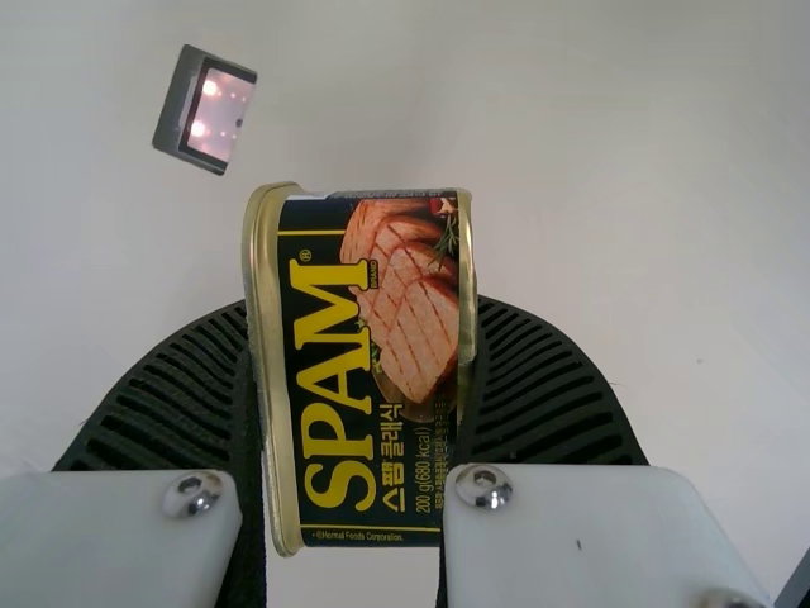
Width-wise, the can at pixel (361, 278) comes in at 4.7 centimetres.
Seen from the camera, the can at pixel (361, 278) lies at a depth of 10.3 centimetres.
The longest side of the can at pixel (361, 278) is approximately 8.0 centimetres.
